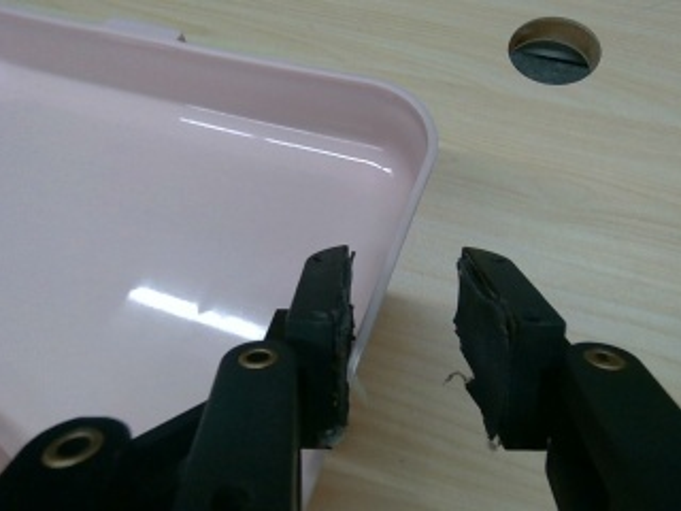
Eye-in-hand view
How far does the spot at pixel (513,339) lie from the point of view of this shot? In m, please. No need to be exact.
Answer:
0.07m
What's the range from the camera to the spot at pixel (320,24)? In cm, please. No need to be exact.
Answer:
29cm
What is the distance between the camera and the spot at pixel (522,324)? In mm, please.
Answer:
73mm
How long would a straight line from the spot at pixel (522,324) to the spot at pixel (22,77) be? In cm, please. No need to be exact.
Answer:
26cm
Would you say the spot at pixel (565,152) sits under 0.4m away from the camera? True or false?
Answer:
true
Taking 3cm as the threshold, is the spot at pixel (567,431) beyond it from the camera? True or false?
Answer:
true
